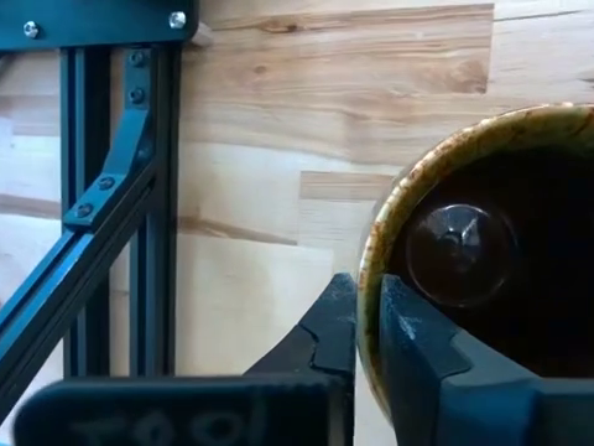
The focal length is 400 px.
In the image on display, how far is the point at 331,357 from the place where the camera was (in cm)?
6.3

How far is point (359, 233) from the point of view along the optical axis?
0.223 meters

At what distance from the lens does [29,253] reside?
1.027 ft

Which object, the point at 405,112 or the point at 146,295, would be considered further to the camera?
the point at 146,295

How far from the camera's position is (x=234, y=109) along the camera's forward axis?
243 millimetres

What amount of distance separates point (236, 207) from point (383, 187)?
0.090m

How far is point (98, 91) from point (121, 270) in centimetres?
11.7

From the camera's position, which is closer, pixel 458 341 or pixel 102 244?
pixel 458 341

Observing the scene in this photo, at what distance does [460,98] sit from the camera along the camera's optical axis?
0.650 feet

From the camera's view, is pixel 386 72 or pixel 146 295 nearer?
pixel 386 72

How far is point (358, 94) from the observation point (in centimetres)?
21.6

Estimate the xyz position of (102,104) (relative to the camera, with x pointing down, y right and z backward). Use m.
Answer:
(-0.076, -0.125, -0.271)

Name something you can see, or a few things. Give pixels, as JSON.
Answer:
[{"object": "brown mug", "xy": [553, 236]}]

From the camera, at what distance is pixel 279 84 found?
0.232 metres

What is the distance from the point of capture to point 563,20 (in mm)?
179

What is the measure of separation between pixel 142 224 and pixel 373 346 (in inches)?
7.47

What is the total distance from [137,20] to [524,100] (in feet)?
0.699

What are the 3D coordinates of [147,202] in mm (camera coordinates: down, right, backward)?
(-12, -85, -240)
